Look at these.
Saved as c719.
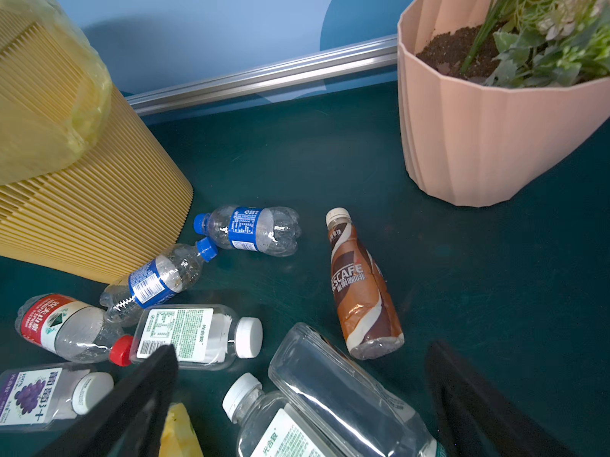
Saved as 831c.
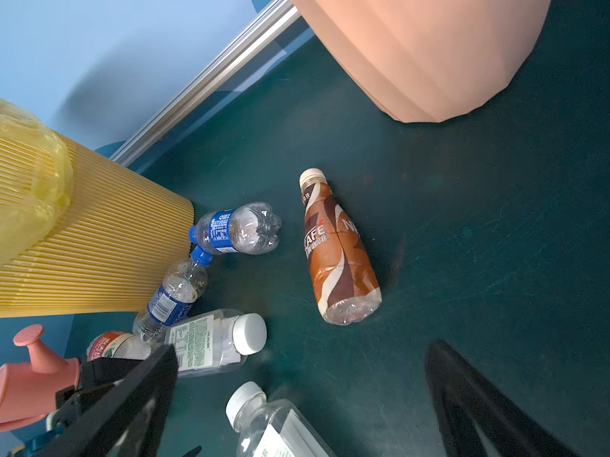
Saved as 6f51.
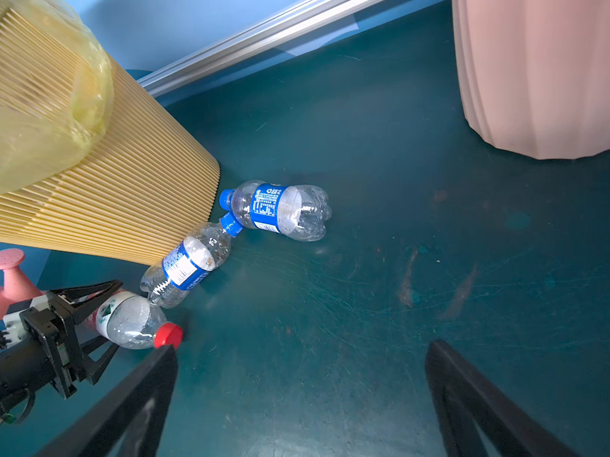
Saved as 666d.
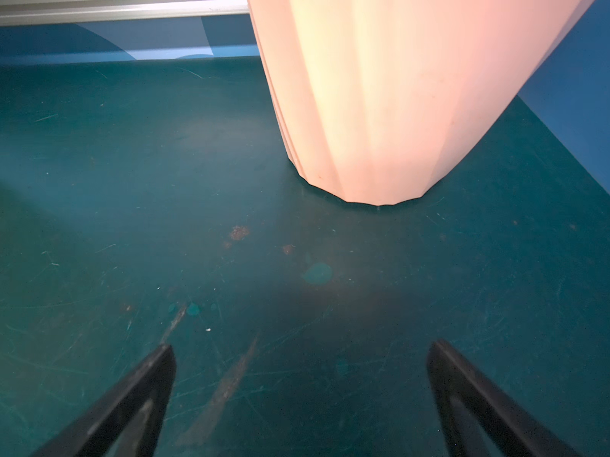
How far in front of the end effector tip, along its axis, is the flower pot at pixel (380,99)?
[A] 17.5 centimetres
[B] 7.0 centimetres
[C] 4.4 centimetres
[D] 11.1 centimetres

B

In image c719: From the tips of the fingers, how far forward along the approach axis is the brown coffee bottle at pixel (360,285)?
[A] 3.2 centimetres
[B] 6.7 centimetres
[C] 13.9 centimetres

C

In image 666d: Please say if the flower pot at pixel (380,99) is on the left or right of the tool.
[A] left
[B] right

B

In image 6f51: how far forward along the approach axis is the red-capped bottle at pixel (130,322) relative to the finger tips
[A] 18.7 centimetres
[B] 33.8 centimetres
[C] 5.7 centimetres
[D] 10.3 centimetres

A

